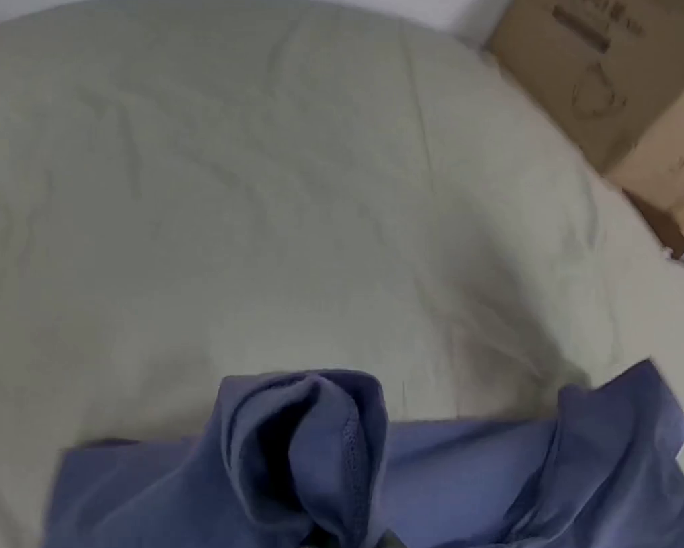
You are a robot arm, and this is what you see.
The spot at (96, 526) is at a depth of 13.2 centimeters.
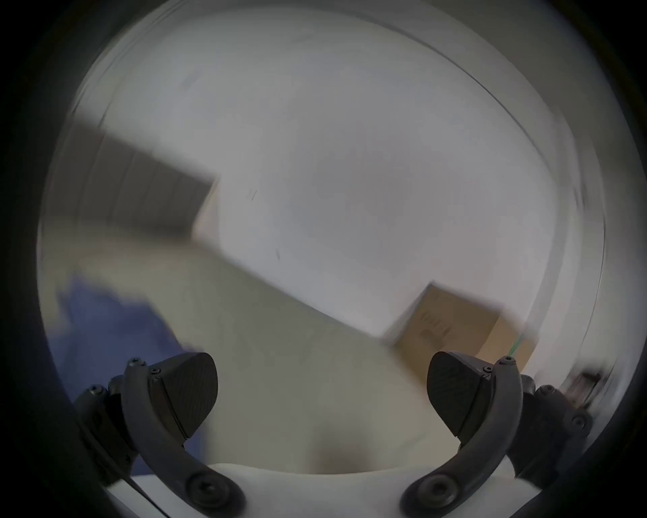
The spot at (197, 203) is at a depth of 94.6 centimeters.
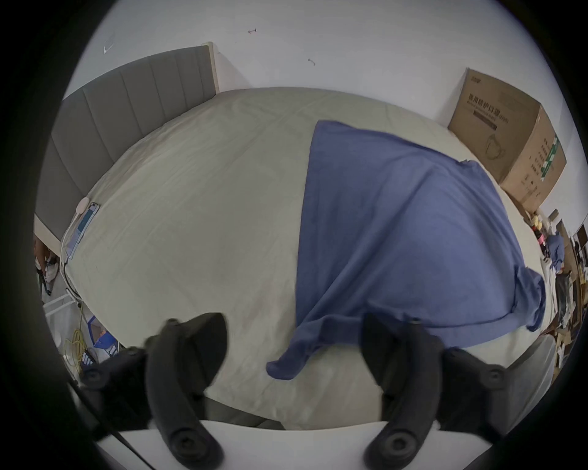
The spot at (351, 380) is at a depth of 11.1 centimeters.
